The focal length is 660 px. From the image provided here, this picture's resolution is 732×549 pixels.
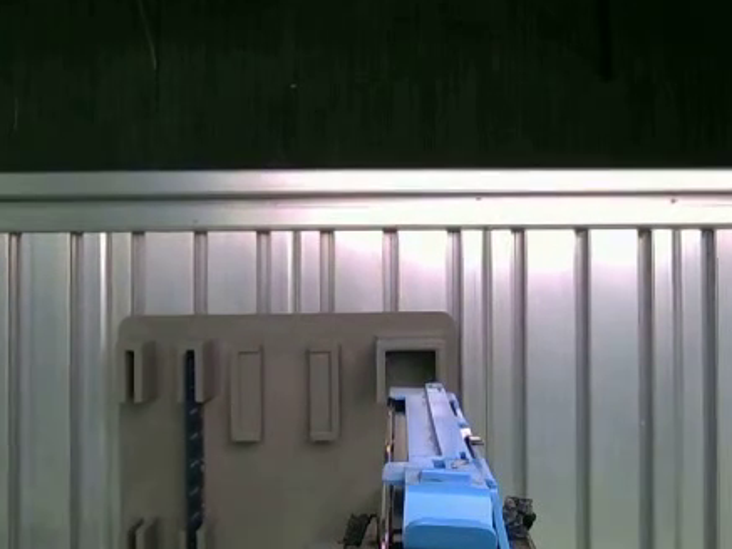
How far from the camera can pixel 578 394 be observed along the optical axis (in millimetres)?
408

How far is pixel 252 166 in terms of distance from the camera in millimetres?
1217

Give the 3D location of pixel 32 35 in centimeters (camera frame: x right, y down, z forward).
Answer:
(-61.8, -44.3, 124.2)

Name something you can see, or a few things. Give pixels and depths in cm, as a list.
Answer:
- disk (438,499): 13.0 cm
- grey fixture plate (280,442): 40.4 cm

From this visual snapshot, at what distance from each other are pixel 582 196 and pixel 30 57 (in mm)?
1181

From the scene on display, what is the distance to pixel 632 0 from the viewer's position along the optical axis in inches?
46.51

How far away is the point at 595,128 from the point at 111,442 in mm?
1024

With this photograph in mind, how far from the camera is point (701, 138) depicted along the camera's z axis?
46.17 inches

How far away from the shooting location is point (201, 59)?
1.22 metres

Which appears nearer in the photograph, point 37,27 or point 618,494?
point 618,494

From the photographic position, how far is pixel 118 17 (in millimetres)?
1233

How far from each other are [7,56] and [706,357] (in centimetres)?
129.9

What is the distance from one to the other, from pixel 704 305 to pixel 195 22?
108.8cm

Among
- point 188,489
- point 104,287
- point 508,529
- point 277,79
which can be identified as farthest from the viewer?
point 277,79

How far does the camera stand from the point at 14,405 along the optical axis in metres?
0.42

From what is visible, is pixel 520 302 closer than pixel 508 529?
No

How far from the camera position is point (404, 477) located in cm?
14.4

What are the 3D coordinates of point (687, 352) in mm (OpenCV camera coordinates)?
(201, 49, 405)
